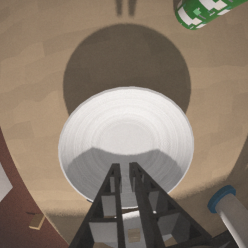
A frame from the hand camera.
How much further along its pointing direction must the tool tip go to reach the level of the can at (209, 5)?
about 0.7 centimeters
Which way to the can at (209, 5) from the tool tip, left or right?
right
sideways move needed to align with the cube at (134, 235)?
4.1 centimeters to the right
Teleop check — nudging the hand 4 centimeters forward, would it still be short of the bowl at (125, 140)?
yes
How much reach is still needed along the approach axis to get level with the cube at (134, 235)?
about 6.9 centimeters
